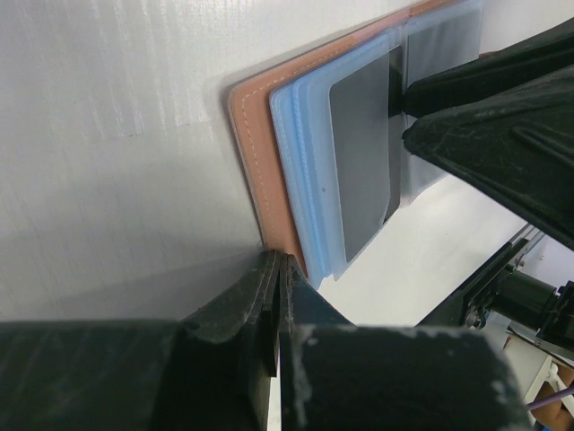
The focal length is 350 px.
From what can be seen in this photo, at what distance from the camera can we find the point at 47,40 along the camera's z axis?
75 mm

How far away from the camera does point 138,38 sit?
0.087m

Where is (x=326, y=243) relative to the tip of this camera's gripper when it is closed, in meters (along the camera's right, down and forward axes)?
(0.020, -0.005, 0.004)

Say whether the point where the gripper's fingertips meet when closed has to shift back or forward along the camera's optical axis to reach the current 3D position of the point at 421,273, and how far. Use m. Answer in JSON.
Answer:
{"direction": "forward", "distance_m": 0.131}

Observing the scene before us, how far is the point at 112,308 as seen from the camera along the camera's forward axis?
0.358 ft

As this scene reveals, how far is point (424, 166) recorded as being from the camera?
196 millimetres

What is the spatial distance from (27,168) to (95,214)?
0.019 metres

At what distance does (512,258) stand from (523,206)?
15.90 inches

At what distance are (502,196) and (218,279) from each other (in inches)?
4.45

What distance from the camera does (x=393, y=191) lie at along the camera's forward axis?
0.602 feet

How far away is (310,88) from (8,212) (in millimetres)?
91

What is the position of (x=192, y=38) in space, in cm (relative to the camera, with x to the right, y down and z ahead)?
(-2.7, -4.9, 9.5)

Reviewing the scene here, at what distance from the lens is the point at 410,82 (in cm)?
16.0

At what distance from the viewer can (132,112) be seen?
9.2 cm

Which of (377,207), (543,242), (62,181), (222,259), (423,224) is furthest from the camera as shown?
(543,242)

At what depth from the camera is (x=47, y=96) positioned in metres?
0.079

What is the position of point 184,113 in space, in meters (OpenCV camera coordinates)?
(-0.031, -0.031, 0.102)

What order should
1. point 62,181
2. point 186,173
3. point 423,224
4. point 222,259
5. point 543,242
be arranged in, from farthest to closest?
point 543,242
point 423,224
point 222,259
point 186,173
point 62,181

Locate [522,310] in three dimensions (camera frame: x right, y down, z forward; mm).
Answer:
(286, 113, 429)

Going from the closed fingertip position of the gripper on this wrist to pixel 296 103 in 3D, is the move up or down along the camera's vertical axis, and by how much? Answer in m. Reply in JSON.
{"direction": "up", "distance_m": 0.054}

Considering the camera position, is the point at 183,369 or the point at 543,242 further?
the point at 543,242

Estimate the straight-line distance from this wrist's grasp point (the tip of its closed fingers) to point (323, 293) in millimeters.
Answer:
51

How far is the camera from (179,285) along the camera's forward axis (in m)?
0.124

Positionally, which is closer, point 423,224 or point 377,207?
point 377,207

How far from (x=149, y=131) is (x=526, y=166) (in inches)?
5.03

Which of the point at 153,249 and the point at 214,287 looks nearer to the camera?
the point at 153,249
